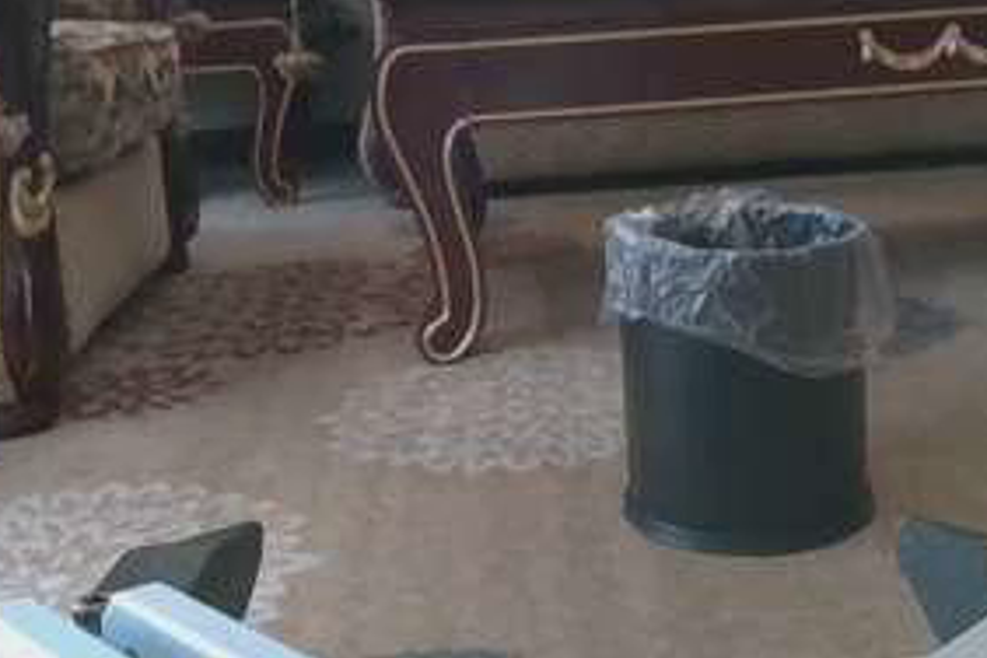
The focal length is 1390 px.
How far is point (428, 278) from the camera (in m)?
2.260
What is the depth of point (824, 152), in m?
2.909
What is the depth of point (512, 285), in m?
2.172
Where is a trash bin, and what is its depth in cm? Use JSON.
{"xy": [754, 302], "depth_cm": 110.7}
